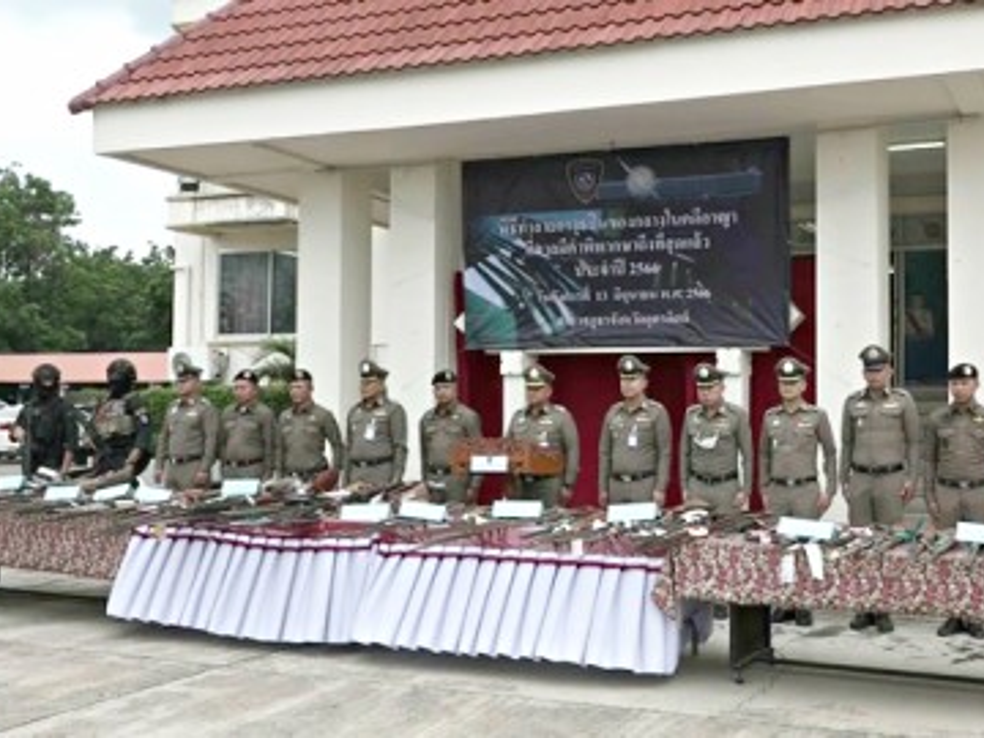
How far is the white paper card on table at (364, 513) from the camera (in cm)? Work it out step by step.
Edges: (338, 512), (391, 512)
True size ≈ 30.6 cm
Apparent size = 391 − 338 = 53 px
Focal length ≈ 1180 px
Depth = focal length × true size / apparent size = 1180 × 30.6 / 53 = 681.3 cm
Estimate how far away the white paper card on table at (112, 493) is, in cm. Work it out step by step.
Edges: (91, 498), (132, 489)
True size ≈ 27.9 cm
Apparent size = √((132 − 91)² + (498 − 489)²) = 42 px
Depth = focal length × true size / apparent size = 1180 × 27.9 / 42 = 783.9 cm
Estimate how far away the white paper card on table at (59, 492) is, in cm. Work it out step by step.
Edges: (43, 493), (81, 493)
True size ≈ 25.2 cm
Apparent size = 81 − 43 = 38 px
Depth = focal length × true size / apparent size = 1180 × 25.2 / 38 = 782.5 cm
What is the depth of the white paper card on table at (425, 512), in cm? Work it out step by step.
Edges: (397, 508), (447, 513)
True size ≈ 29.1 cm
Apparent size = √((447 − 397)² + (513 − 508)²) = 50 px
Depth = focal length × true size / apparent size = 1180 × 29.1 / 50 = 686.8 cm
